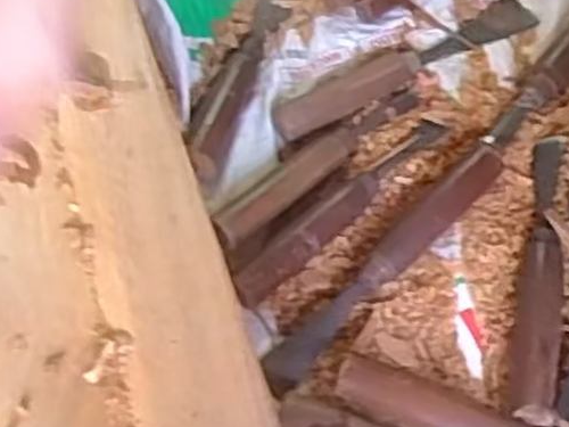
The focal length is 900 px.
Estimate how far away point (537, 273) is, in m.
0.59
